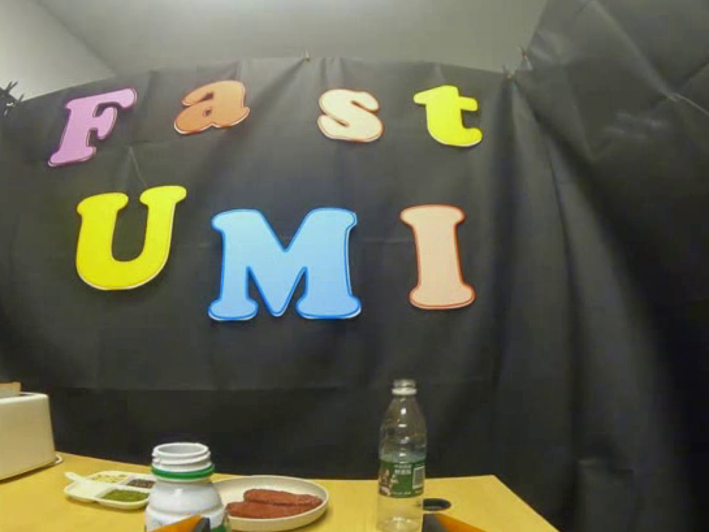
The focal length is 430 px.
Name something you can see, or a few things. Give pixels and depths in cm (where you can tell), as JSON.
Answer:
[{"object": "clear water bottle", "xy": [401, 458]}, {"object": "small white tray", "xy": [111, 488], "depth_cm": 48.5}, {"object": "plate", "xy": [292, 526], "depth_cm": 42.7}, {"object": "small dark disc", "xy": [436, 506]}]

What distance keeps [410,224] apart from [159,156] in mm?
709

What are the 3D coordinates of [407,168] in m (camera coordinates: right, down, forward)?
(0.142, -0.302, 1.109)

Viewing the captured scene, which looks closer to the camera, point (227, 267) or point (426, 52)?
point (227, 267)

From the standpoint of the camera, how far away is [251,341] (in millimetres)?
929

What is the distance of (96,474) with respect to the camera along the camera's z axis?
54.6 centimetres

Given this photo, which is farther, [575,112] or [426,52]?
[426,52]

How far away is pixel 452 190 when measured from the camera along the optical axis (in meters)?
1.098

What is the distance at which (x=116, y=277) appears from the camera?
0.953 m

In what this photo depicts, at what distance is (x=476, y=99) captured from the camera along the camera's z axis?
1219mm

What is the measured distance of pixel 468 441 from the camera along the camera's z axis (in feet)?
2.950

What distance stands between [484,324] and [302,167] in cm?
63.9

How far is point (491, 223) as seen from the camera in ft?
3.480

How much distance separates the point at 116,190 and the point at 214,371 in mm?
636

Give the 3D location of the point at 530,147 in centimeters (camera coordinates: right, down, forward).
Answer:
(50.6, -41.9, 113.5)

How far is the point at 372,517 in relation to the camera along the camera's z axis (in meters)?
0.480

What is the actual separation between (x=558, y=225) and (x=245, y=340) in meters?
0.850

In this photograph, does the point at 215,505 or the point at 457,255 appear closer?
the point at 215,505
